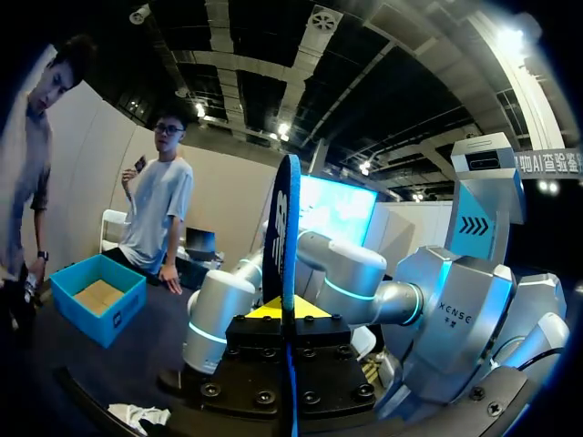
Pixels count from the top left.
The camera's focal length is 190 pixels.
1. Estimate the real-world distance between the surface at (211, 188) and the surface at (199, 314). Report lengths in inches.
~87.2 inches
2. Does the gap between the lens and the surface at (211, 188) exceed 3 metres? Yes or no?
No
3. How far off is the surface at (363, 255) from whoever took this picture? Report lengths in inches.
~14.1 inches
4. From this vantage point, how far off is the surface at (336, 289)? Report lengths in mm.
~367 millimetres
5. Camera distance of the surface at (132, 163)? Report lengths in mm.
~1773 millimetres
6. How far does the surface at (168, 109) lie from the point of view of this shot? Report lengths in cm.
~74.1 centimetres
